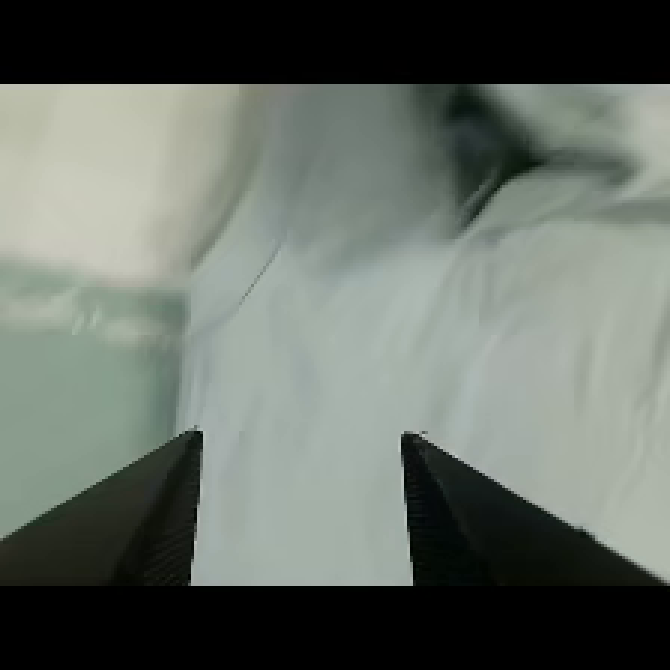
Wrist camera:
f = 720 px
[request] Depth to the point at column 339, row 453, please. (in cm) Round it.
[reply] Close to 34 cm.
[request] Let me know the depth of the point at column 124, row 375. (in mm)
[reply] Looks like 278 mm.
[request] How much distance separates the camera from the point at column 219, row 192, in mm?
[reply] Somewhere near 279 mm.
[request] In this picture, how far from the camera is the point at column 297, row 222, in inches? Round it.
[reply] Somewhere near 12 in.
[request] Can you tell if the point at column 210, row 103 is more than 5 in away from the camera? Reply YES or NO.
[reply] YES.
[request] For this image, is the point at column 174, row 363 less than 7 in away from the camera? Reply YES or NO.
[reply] NO.
